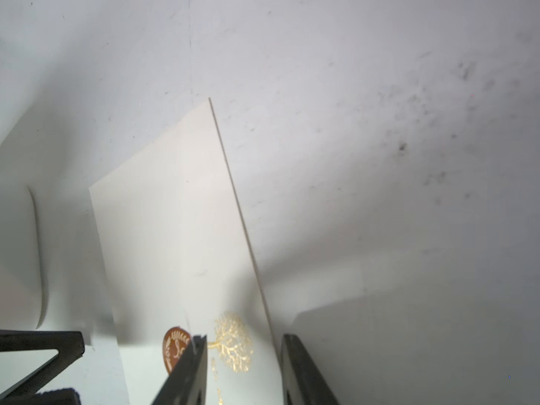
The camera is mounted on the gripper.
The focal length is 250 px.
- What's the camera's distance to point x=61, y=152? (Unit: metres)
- 0.185 m or so.
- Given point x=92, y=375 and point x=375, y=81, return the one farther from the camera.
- Looks like point x=92, y=375.
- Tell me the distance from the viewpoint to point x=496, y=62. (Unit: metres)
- Depth: 0.076 m.
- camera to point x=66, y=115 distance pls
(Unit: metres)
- Maybe 0.181 m.
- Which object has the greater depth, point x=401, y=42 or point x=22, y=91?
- Point x=22, y=91, I'd say.
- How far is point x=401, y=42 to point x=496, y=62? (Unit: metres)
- I get 0.025 m.
